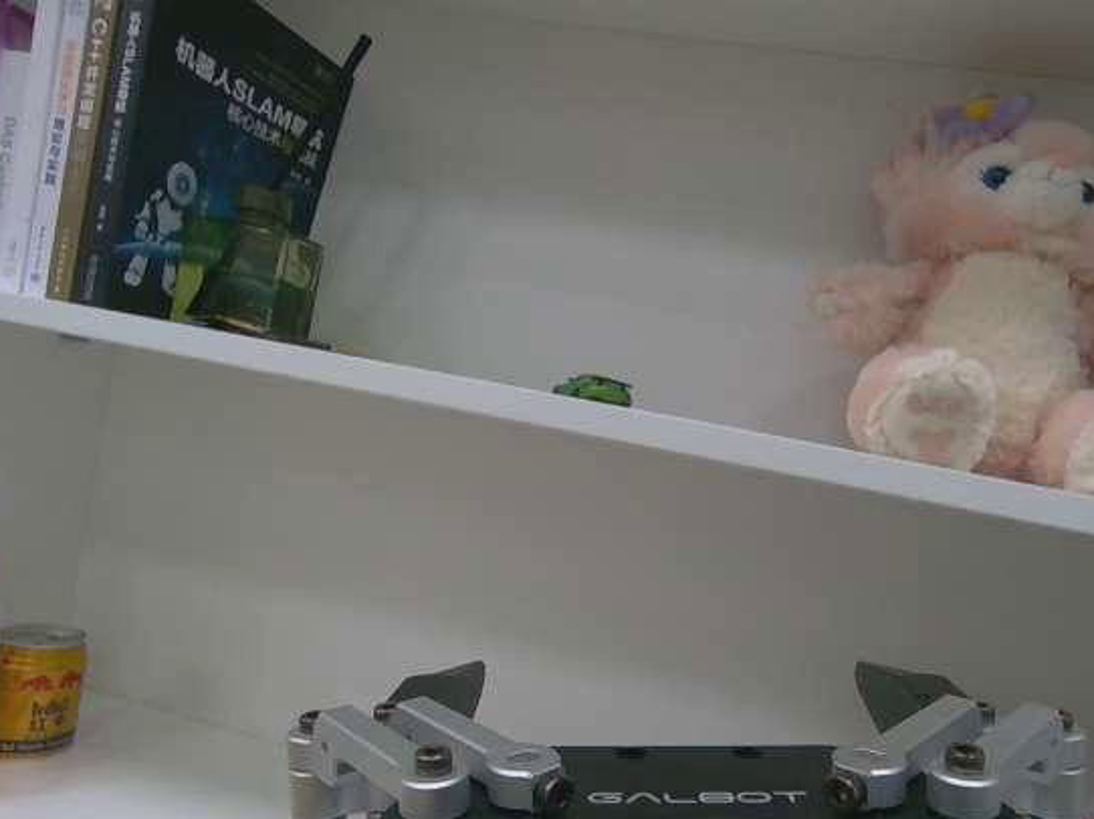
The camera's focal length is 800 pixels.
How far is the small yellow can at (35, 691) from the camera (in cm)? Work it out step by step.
Real size ~ 9.8 cm
Edge pixels: (27, 751), (45, 623)
Apparent size = sqrt((45 - 27)**2 + (751 - 623)**2) = 129 px
Depth = focal length * real size / apparent size = 800 * 9.8 / 129 = 60.8 cm
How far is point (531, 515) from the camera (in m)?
0.681
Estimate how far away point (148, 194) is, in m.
0.553
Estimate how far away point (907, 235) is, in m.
0.538
